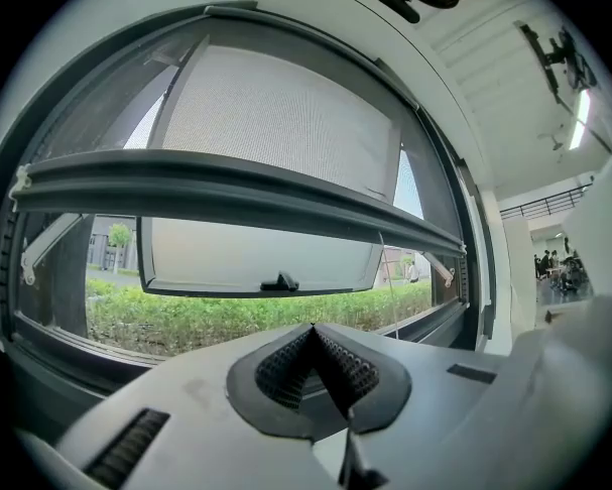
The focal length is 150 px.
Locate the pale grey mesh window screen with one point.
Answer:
[286, 113]

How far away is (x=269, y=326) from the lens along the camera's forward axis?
0.931m

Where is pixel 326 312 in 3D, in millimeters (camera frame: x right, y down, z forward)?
(187, 626, 1338)

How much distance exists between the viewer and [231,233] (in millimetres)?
377

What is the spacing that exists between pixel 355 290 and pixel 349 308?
97.5cm

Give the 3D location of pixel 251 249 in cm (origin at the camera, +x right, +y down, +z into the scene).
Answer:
(-14.9, 1.2, 40.5)

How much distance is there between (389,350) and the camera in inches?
2.32

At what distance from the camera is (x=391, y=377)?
4.1 cm

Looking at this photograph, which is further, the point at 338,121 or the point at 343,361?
the point at 338,121

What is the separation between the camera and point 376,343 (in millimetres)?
68

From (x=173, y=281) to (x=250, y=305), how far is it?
2.374 feet

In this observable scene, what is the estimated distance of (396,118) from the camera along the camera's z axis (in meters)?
0.484

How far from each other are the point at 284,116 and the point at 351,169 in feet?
0.883

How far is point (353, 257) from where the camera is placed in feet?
1.803

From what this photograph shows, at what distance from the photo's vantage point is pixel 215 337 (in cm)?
89.1

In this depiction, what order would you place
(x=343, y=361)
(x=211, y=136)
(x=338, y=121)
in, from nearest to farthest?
(x=343, y=361), (x=211, y=136), (x=338, y=121)

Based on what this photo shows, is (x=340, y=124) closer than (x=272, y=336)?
No

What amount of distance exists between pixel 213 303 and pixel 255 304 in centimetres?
28.6
